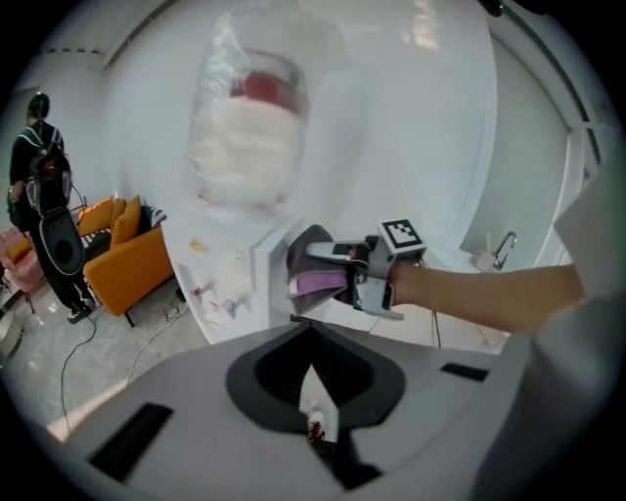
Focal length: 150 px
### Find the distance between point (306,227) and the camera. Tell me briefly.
Roughly 70 cm from the viewpoint.

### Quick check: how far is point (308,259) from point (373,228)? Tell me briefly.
Close to 48 cm.

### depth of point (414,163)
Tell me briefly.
I'd say 48 cm.

